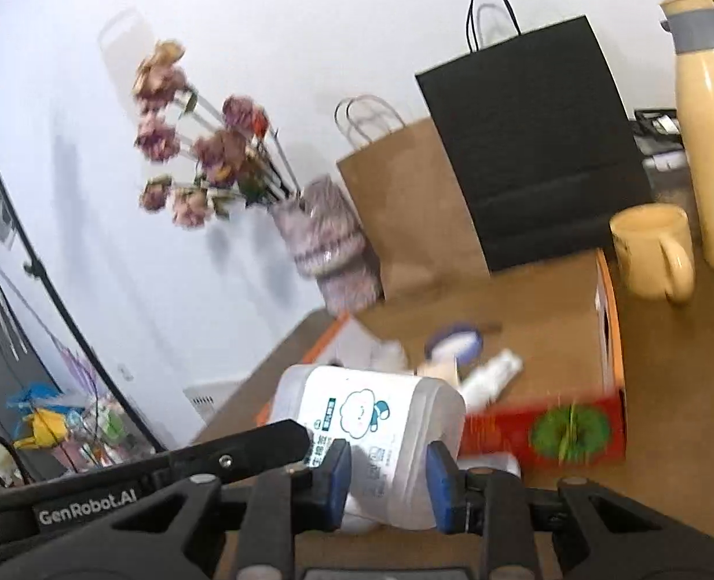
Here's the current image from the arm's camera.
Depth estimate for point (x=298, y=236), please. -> Looks like 28.4 in.
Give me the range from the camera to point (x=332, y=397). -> Somewhere near 5.6 in.
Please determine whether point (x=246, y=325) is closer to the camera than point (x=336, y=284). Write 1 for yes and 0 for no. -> 0
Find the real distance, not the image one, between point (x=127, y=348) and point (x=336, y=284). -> That's roughly 45.5 in.
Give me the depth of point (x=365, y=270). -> That's 30.3 in.
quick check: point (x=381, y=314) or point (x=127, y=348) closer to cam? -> It's point (x=381, y=314).
